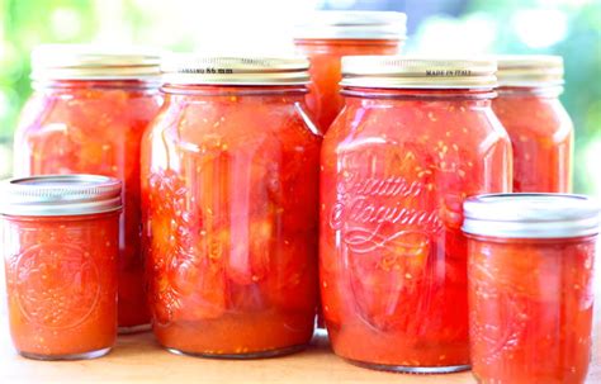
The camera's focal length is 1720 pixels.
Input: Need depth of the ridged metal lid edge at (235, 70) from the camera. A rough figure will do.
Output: 1017 mm
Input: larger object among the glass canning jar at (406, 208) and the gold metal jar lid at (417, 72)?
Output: the glass canning jar
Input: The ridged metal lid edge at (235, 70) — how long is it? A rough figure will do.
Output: 87 mm
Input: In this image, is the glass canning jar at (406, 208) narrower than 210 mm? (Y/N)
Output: Y
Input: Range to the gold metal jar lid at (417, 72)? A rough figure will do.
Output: 989 mm
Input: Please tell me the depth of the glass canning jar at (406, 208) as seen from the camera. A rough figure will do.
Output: 988 mm
